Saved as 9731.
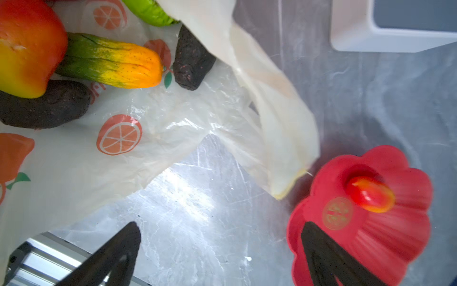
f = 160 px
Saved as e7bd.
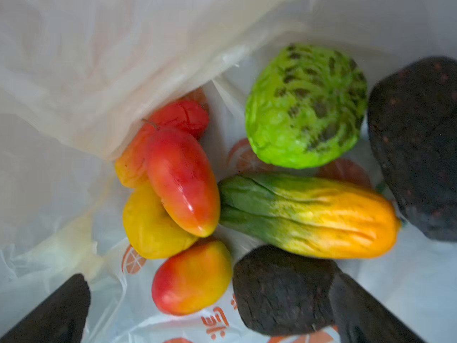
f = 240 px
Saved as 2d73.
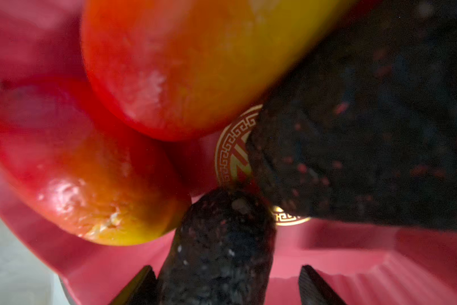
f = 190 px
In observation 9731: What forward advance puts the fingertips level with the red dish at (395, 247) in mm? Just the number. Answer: 106
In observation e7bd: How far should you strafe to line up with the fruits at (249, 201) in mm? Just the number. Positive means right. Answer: +28
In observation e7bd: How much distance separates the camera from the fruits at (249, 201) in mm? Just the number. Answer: 173
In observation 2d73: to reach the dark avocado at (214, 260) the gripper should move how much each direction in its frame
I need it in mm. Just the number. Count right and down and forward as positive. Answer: [-4, -31, -17]
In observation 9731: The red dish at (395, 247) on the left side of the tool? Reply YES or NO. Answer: NO.
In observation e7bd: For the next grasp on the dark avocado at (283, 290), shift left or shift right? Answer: right
